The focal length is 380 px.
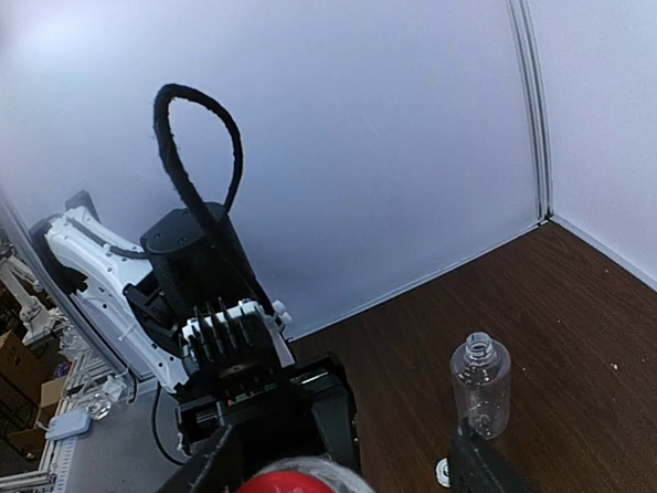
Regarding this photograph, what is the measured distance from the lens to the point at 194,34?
480 millimetres

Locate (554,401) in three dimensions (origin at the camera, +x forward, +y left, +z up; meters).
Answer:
(0.412, -0.305, -0.210)

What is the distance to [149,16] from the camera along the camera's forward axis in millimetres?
447

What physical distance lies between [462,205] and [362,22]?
40.0cm

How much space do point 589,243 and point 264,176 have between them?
2.074 ft

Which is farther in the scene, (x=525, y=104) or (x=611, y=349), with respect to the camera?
(x=525, y=104)

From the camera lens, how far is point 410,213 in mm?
701

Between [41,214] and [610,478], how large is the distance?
92.9 centimetres

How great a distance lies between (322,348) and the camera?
66.0cm

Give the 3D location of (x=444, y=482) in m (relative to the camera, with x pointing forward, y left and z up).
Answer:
(0.074, -0.027, -0.056)

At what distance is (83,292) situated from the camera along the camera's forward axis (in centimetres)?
40.9

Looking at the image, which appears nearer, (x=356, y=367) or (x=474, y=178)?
(x=356, y=367)

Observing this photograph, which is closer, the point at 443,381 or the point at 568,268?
the point at 443,381

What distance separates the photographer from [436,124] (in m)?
0.637

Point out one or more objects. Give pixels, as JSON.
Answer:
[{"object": "small clear bottle", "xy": [480, 383]}]

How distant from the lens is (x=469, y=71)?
605mm

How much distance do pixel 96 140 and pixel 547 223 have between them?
0.882 metres

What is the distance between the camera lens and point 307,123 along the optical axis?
58.4 cm
